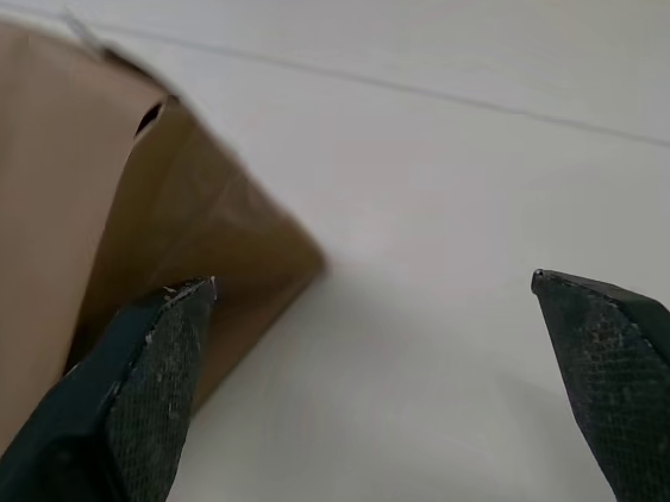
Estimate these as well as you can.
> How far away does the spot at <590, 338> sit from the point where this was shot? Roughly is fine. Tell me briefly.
Approximately 8 centimeters.
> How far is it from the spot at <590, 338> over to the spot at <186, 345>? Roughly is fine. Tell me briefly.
Somewhere around 7 centimeters.
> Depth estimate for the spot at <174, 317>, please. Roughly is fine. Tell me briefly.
It's about 8 centimeters away.
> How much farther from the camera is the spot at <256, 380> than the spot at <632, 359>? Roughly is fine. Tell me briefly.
Close to 9 centimeters.
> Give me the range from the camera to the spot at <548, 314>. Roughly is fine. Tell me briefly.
10 centimeters from the camera.
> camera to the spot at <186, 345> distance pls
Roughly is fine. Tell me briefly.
The spot at <186, 345> sits about 8 centimeters away.
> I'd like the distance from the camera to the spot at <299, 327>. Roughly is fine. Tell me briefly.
The spot at <299, 327> sits about 18 centimeters away.
